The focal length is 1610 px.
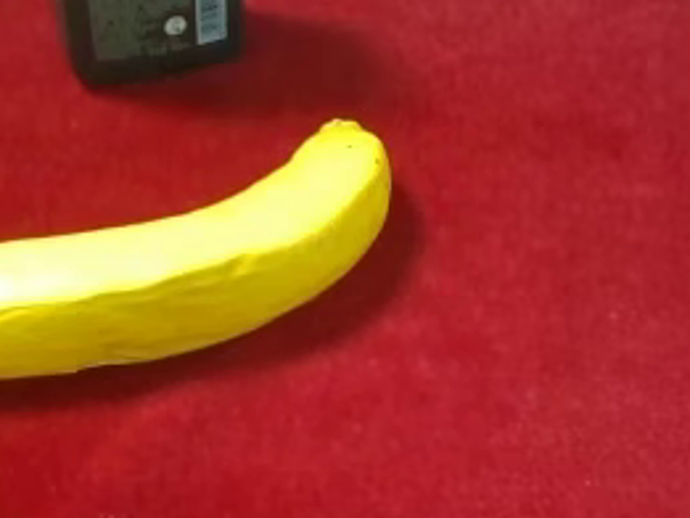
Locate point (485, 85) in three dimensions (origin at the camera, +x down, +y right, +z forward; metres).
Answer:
(-0.061, 0.050, 0.571)

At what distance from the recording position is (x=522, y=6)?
602mm

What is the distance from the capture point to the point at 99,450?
1.494 ft

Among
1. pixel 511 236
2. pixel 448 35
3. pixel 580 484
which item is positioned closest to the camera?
pixel 580 484

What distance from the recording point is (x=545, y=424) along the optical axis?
0.470m

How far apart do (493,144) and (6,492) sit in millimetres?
207

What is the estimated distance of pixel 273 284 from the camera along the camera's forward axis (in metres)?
0.473

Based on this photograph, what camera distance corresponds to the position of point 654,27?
598mm

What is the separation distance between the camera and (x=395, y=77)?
0.571 meters

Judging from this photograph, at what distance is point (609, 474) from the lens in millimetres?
459

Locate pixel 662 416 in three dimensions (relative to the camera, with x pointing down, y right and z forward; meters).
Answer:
(0.046, 0.093, 0.475)

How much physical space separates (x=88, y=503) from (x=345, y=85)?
0.192m

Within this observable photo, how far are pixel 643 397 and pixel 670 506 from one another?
38mm

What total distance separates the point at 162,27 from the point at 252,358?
0.134 metres

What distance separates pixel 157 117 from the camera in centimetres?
55.1

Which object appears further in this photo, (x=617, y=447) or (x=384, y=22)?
(x=384, y=22)

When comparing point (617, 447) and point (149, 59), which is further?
point (149, 59)

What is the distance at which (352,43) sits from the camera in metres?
0.583

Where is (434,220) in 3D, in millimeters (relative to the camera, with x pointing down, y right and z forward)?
(-13, 29, 525)

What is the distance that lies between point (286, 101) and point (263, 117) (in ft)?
0.038

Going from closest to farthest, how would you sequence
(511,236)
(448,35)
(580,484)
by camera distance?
1. (580,484)
2. (511,236)
3. (448,35)

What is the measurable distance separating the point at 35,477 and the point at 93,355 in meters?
0.040

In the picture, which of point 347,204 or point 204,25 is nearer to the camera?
point 347,204
